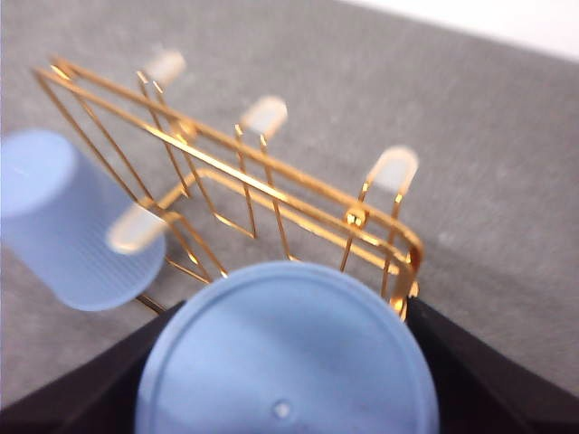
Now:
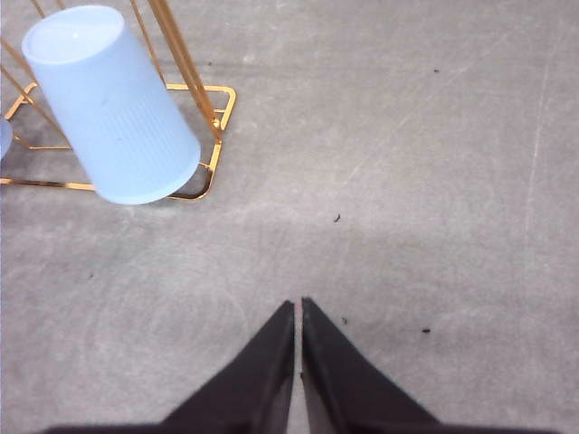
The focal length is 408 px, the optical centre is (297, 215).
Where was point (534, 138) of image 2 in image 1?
out of view
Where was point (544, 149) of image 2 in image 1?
out of view
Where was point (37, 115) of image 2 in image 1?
[193, 215]
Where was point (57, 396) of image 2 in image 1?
out of view
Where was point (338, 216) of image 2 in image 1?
out of view
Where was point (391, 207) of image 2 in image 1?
out of view
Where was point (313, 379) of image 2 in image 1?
on the gripper
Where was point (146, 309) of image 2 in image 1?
out of view
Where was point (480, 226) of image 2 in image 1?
out of view
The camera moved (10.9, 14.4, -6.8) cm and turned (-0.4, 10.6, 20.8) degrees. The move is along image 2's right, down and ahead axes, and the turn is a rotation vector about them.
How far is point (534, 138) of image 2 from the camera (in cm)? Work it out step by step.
Same point in image 1: out of view, so can't triangulate
Estimated depth ≈ 33.6 cm
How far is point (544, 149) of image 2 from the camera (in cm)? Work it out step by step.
Same point in image 1: out of view, so can't triangulate
Estimated depth ≈ 33.0 cm
